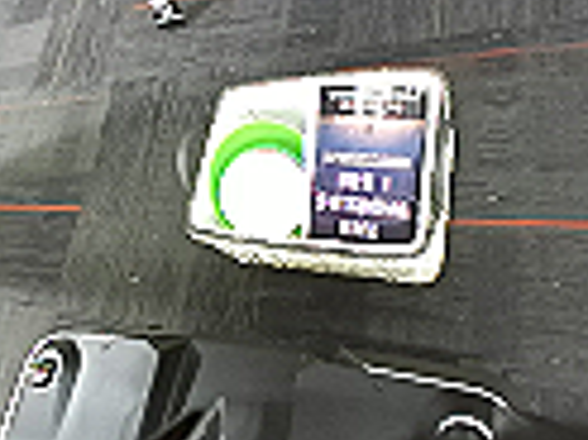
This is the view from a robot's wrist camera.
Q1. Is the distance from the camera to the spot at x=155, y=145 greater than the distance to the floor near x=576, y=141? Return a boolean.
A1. true

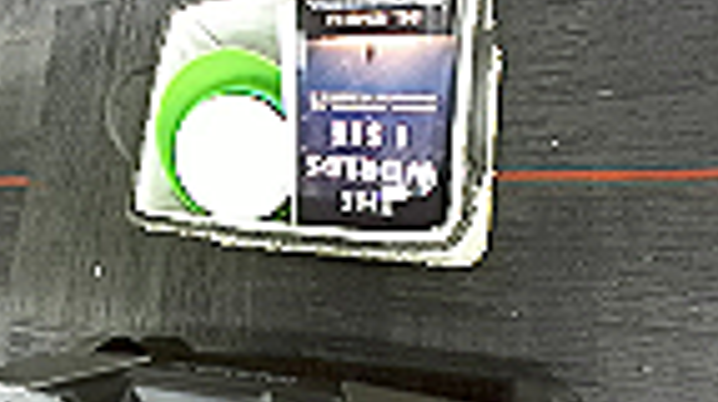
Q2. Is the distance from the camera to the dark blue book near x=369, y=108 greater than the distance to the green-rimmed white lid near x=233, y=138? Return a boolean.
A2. false

